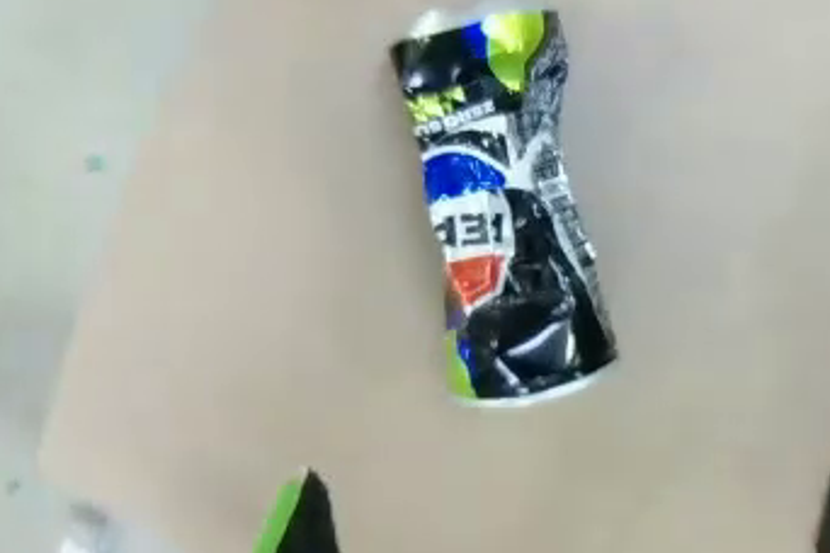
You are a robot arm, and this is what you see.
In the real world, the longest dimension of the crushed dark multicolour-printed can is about 0.11 m.
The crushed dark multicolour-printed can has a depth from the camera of 0.24 m.
